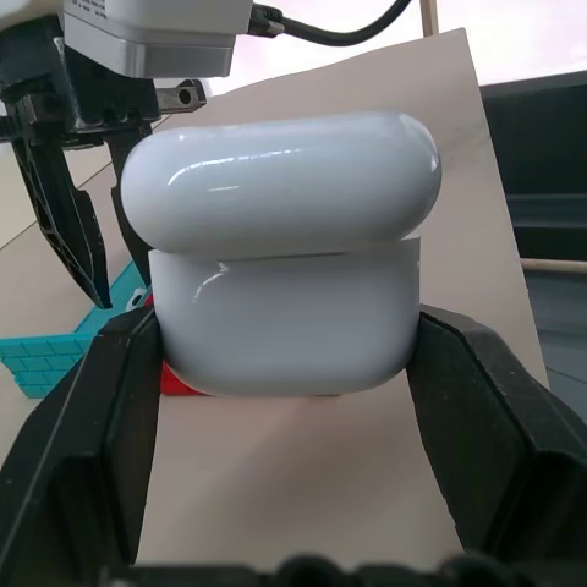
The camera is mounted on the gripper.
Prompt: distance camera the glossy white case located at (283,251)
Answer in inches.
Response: Depth: 3.0 inches.

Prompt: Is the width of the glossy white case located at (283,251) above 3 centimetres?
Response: Yes

